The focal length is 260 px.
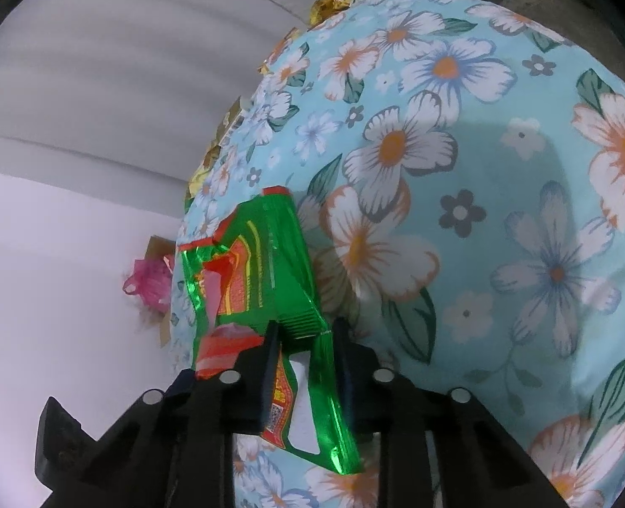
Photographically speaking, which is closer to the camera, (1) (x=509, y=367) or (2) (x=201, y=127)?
(1) (x=509, y=367)

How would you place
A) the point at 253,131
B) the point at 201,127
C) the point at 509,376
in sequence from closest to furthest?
the point at 509,376 < the point at 253,131 < the point at 201,127

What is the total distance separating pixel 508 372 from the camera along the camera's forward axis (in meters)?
0.06

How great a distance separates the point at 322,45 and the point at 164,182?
1.17 m

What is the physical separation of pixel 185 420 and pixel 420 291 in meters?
0.09

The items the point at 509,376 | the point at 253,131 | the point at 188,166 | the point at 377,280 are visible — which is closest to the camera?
the point at 509,376

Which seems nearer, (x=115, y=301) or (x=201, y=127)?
(x=201, y=127)

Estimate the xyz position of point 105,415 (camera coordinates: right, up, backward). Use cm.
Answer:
(-112.3, -86.6, -85.2)

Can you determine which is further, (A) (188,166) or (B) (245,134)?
(A) (188,166)

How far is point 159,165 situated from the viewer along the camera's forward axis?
101.5 centimetres

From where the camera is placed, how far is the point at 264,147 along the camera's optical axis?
0.22 metres

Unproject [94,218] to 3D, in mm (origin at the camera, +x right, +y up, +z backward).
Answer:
(-1003, 181, -876)

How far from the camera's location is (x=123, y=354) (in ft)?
3.56

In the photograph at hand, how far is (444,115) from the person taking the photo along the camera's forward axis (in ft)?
0.31

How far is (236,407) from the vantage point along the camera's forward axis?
64 millimetres

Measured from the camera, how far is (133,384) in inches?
41.17

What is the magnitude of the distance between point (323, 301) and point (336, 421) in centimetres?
6.0

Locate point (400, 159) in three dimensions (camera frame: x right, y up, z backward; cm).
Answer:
(4.1, 4.4, -11.0)

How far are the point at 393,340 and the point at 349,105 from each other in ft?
0.46

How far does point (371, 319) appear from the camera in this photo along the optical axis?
104 mm

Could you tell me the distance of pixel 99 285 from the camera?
113.1cm

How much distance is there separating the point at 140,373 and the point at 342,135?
61.23 inches

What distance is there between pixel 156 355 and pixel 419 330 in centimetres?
156.2
